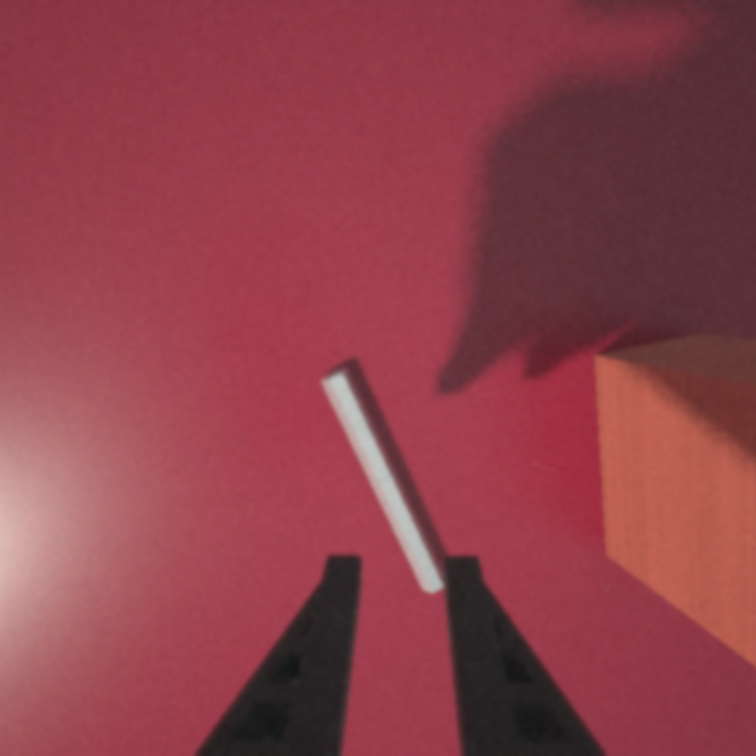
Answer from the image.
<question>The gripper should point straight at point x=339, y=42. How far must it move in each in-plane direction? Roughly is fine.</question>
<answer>Left by 2 centimetres; up by 11 centimetres.</answer>
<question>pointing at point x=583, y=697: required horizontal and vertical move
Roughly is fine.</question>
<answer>Right by 7 centimetres; down by 11 centimetres.</answer>
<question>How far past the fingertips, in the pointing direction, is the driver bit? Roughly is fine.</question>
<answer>5 centimetres.</answer>
